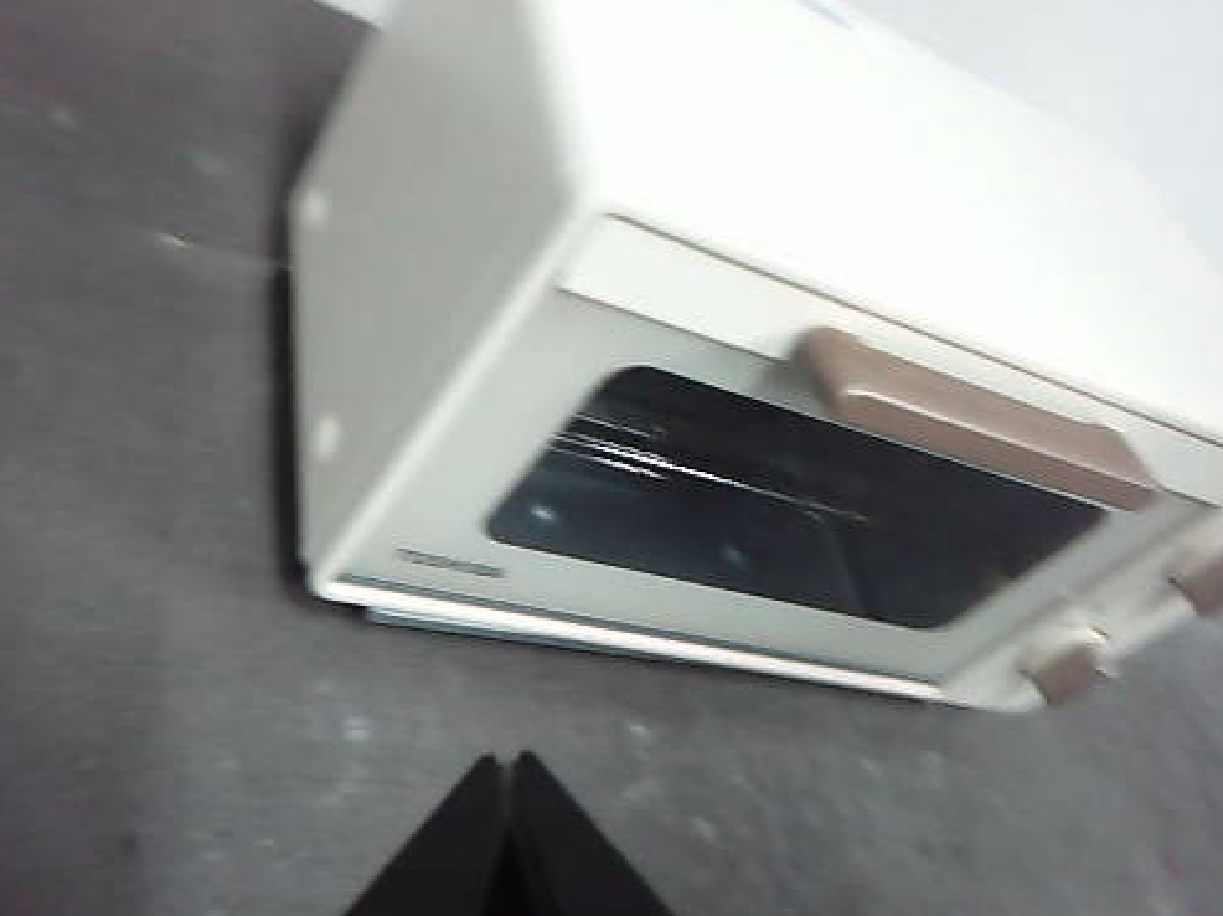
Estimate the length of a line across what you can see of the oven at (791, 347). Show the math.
Real size ≈ 26.2 cm
Edge pixels: (744, 669), (842, 11)
Size in pixels = √((842 − 744)² + (669 − 11)²) = 665 px
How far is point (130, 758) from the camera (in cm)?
34.0
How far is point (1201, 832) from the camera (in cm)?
60.9
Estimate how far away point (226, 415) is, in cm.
44.4
